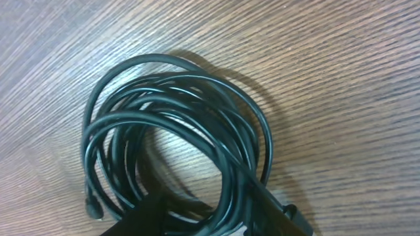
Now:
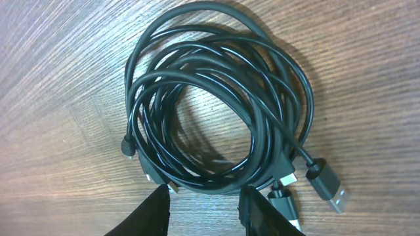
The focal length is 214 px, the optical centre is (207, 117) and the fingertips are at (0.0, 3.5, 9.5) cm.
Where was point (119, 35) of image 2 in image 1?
[70, 77]
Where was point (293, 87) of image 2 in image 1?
[248, 119]
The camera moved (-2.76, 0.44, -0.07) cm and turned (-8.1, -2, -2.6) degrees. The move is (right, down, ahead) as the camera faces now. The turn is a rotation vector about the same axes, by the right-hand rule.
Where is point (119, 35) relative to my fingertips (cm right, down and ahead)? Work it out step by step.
Match in image 1: (70, 77)
Lens distortion: small
Corrected for the turn = (70, 77) rotated by (8.1, 2, 2.6) degrees = (78, 40)
Parallax in x = 78 - 119 = -41 px
Pixels from centre = 78 - 207 = -129 px
Depth = (focal length × move right - pixels from centre × move ahead) / parallax = (214 × (-2.76) - (-129) × (-0.07)) / (-41) = (-590.64 - 9.03) / (-41) = -599.67 / (-41) = 14.6 cm
Right of the camera = (x - centre x) × depth / focal length = (119 - 207) × 14.6 / 214 = -6.0 cm
Down from the camera = (y - centre y) × depth / focal length = (35 - 117) × 14.6 / 214 = -5.6 cm
Offset = (right, down, depth) - fingertips = (-6.0, -5.6, 14.6) - (0.0, 3.5, 9.5) = (-6.0, -9.1, 5.1) cm
Would closing now pinch that exact spot? no
